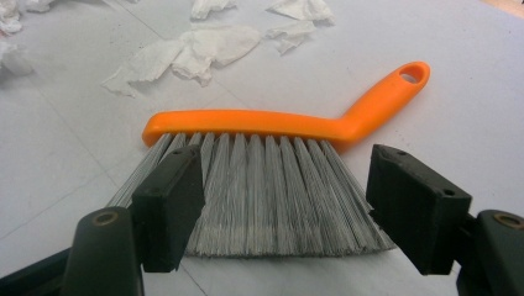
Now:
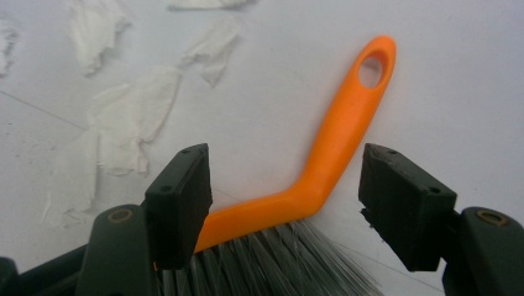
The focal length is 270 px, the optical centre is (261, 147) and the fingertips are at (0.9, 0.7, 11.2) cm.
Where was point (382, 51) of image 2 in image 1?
[420, 67]
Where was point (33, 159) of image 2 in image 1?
[121, 48]
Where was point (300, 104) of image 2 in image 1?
[346, 86]
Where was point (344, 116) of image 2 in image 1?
[384, 91]
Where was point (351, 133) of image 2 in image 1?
[390, 104]
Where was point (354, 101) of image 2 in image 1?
[394, 85]
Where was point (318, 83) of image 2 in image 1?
[363, 78]
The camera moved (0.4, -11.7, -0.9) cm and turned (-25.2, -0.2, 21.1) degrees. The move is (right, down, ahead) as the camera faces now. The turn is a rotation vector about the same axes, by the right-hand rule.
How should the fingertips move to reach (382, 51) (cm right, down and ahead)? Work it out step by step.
In image 1: (420, 67)
Lens distortion: small
With the camera's turn undone = (420, 67) rotated by (25.2, 0.2, -21.1) degrees = (397, -173)
Disparity in y = -173 - 51 = -224 px
Pixels from centre = -173 - 147 = -320 px
Depth = (focal length * move down - pixels from centre * move ahead) / disparity = (270 * (-11.7) - (-320) * (-0.9)) / (-224) = (-3159 - 288) / (-224) = -3447 / (-224) = 15.4 cm
Right of the camera ~ 7.0 cm
Down from the camera ~ -5.6 cm
From the fingertips = (right, down, depth) - fingertips = (7.0, -5.6, 15.4) - (0.9, 0.7, 11.2) = (6.1, -6.3, 4.2) cm
If I closed now, would that point be between the fingertips? no
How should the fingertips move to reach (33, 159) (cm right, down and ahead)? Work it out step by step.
In image 1: (121, 48)
Lens distortion: small
With the camera's turn undone = (121, 48) rotated by (25.2, 0.2, -21.1) degrees = (28, -38)
Disparity in y = -38 - 159 = -197 px
Pixels from centre = -38 - 147 = -185 px
Depth = (focal length * move down - pixels from centre * move ahead) / disparity = (270 * (-11.7) - (-185) * (-0.9)) / (-197) = (-3159 - 166.5) / (-197) = -3325.5 / (-197) = 16.9 cm
Right of the camera = (x - centre x) * depth / focal length = (33 - 261) * 16.9 / 270 = -14.3 cm
Down from the camera = (y - centre y) * depth / focal length = (159 - 147) * 16.9 / 270 = 0.8 cm
From the fingertips = (right, down, depth) - fingertips = (-14.3, 0.8, 16.9) - (0.9, 0.7, 11.2) = (-15.2, 0.1, 5.7) cm
If I closed now, would that point be between the fingertips? no
